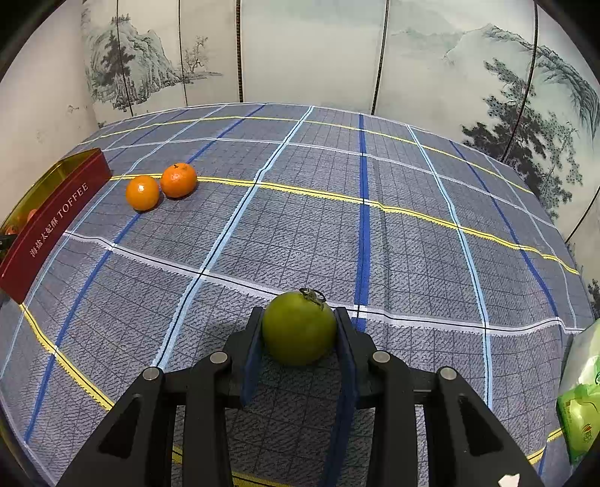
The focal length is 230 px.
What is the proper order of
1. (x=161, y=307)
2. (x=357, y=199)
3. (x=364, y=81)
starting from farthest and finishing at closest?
(x=364, y=81)
(x=357, y=199)
(x=161, y=307)

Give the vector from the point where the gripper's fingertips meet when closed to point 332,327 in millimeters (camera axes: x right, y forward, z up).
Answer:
(14, -28, 3)

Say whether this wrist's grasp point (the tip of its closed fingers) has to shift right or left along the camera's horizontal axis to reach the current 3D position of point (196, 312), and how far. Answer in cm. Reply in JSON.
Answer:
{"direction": "left", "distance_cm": 6.3}

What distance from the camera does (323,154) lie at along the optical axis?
26.2cm

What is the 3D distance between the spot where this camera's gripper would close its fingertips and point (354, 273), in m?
0.048

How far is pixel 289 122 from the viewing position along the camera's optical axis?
342 millimetres

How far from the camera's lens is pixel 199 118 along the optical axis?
38.1 cm

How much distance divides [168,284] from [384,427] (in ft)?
0.484

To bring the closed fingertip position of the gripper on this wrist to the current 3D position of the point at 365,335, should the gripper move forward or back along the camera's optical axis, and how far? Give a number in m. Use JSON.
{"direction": "back", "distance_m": 0.038}

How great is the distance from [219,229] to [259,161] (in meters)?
0.114

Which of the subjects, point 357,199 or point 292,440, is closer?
point 292,440

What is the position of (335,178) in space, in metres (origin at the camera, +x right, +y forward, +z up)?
(0.037, 0.224, 0.077)

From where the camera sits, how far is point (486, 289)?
141 millimetres

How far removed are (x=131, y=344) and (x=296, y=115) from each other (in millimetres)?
420

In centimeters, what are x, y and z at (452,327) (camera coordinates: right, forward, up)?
(10.2, 12.2, -4.9)

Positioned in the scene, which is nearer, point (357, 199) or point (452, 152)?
point (357, 199)

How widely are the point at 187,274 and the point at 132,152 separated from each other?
318 millimetres

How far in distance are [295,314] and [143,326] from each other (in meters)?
0.102

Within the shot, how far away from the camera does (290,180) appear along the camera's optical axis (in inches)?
8.63

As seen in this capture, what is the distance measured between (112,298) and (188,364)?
84 mm

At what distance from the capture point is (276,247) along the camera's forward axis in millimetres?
162

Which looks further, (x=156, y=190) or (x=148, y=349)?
(x=156, y=190)

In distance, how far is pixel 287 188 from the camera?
0.689 ft

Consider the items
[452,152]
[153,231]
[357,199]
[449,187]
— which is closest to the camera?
[153,231]

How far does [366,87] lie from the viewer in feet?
1.953

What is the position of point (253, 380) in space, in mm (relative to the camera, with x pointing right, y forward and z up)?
(-17, 77, -48)

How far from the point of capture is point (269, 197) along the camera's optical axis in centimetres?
20.0
